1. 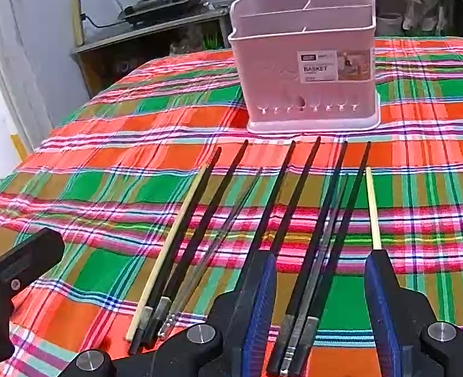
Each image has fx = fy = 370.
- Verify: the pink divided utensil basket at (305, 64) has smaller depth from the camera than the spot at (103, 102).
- Yep.
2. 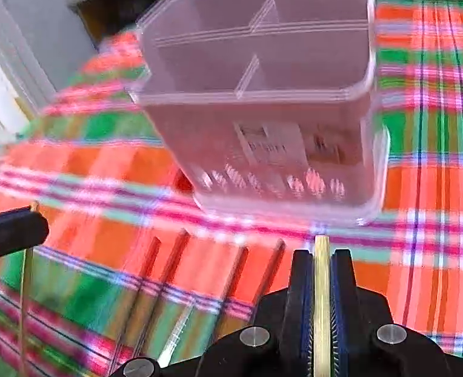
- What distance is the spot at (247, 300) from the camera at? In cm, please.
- 23.3 centimetres.
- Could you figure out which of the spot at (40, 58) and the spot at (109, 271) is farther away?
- The spot at (40, 58).
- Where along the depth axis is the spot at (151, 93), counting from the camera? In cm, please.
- 24.0 centimetres.
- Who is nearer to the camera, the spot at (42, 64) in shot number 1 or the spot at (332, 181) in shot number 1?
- The spot at (332, 181) in shot number 1.
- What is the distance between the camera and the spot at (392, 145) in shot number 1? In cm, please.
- 32.8 centimetres.
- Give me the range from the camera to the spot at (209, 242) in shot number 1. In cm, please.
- 29.0 centimetres.
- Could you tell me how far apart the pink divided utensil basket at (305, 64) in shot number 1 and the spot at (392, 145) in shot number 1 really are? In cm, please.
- 11.8 centimetres.
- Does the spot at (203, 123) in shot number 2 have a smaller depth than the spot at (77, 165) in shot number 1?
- Yep.
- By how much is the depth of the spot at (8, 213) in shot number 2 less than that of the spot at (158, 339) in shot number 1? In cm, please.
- 3.8 centimetres.
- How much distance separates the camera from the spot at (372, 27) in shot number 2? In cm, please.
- 16.6 centimetres.
